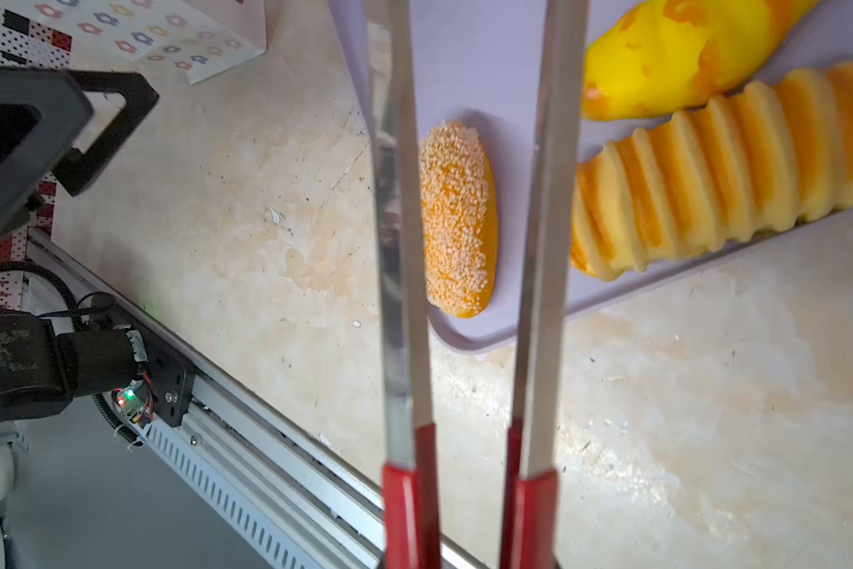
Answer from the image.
fingertips to the yellow loaf at (779, 154) along approach axis	11 cm.
the yellow loaf at (779, 154) up/down from approach axis (gripper frame)	Up: 6 cm.
hand lateral shift for the yellow loaf at (779, 154)	Right: 13 cm.
